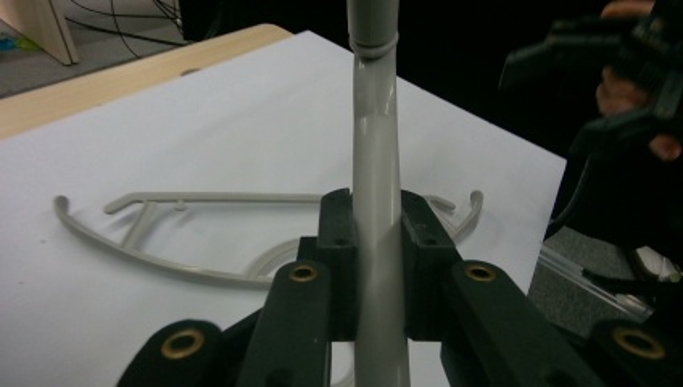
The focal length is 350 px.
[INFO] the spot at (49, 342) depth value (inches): 9.1
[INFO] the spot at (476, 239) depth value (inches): 15.0
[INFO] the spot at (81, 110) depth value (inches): 16.2
